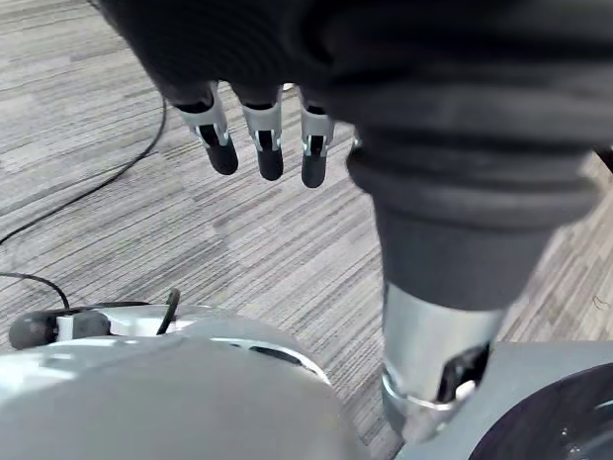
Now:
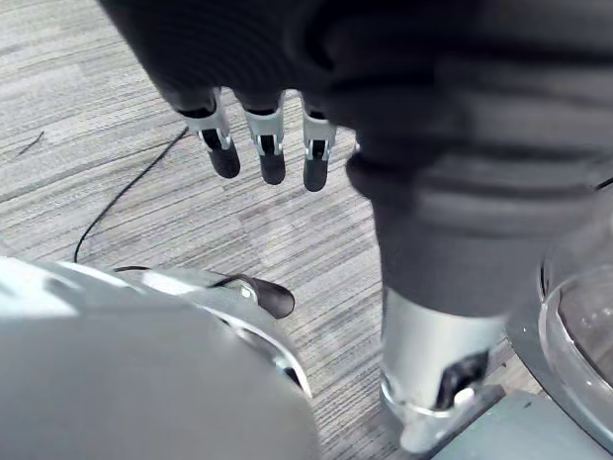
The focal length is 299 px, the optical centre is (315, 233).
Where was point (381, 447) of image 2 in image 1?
[376, 419]
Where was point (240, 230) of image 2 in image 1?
[215, 236]
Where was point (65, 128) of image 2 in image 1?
[23, 155]
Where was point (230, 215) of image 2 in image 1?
[204, 223]
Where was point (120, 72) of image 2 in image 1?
[76, 99]
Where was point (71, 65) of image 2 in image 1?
[24, 95]
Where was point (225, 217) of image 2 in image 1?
[200, 225]
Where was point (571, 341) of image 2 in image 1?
hidden
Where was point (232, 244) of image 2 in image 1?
[209, 251]
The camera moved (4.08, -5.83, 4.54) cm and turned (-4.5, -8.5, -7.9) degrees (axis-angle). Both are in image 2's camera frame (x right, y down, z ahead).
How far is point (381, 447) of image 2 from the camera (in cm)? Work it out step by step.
Match in image 1: (376, 419)
Lens distortion: small
Without the rotation = (376, 419) rotated by (4.5, 8.5, 7.9) degrees = (395, 403)
Parallax in y = 403 - 447 = -44 px
Pixels from centre = 403 - 233 = 170 px
Depth = (focal length × move down - pixels from centre × move ahead) / parallax = (299 × (-5.83) - 170 × 4.54) / (-44) = (-1743.17 - 771.8) / (-44) = -2514.97 / (-44) = 57.2 cm
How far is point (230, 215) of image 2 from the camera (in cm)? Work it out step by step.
Match in image 1: (204, 223)
Lens distortion: small
Without the rotation = (204, 223) rotated by (4.5, 8.5, 7.9) degrees = (255, 189)
Parallax in y = 189 - 215 = -26 px
Pixels from centre = 189 - 233 = -44 px
Depth = (focal length × move down - pixels from centre × move ahead) / parallax = (299 × (-5.83) - (-44) × 4.54) / (-26) = (-1743.17 - (-199.76)) / (-26) = -1543.41 / (-26) = 59.4 cm
